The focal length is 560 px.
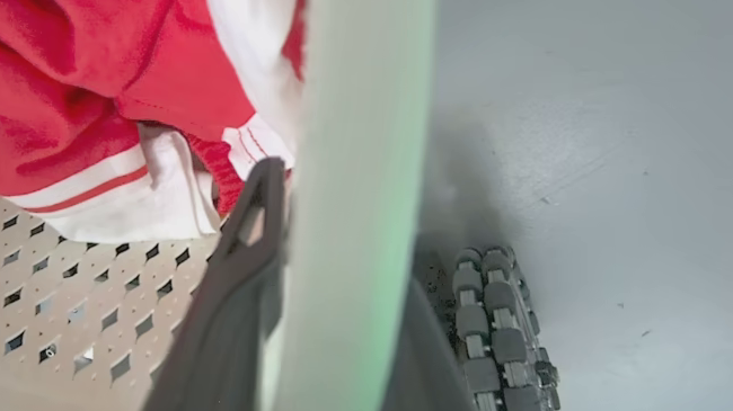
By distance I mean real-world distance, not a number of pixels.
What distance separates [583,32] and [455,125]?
4.14 inches

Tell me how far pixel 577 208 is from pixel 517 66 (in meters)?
0.12

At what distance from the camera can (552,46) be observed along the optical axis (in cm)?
37.7

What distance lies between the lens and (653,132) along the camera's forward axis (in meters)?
0.40

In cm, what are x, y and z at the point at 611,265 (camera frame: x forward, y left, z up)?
(46.6, -19.0, -4.5)

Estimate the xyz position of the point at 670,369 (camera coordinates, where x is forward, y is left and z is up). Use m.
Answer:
(0.520, -0.257, -0.138)

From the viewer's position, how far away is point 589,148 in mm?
413

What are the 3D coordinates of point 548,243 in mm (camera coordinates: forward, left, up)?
(460, -141, -28)

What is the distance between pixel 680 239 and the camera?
0.45 metres

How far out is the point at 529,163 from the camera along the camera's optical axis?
0.42 meters

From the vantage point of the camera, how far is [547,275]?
18.80 inches

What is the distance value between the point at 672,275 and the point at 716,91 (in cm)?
15.3

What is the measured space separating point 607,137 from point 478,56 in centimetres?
10.8

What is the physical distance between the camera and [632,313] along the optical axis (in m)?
0.49

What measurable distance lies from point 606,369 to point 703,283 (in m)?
0.12

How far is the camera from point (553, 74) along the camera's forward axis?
1.272 feet

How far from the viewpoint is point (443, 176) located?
0.44 meters
